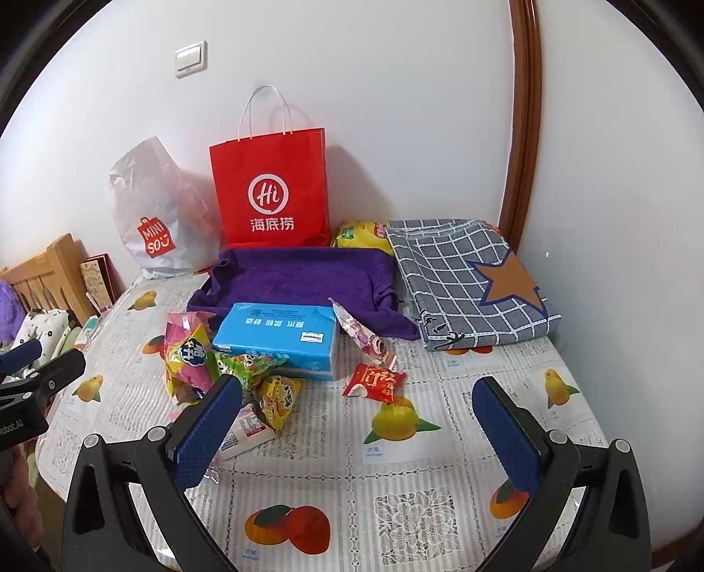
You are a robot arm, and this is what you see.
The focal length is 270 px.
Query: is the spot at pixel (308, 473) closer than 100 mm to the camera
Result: No
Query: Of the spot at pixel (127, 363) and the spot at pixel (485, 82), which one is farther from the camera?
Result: The spot at pixel (485, 82)
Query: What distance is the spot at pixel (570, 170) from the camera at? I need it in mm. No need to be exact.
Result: 387 mm
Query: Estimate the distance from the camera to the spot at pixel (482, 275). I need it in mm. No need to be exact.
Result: 484 mm
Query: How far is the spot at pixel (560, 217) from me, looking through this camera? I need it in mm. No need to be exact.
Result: 452 mm
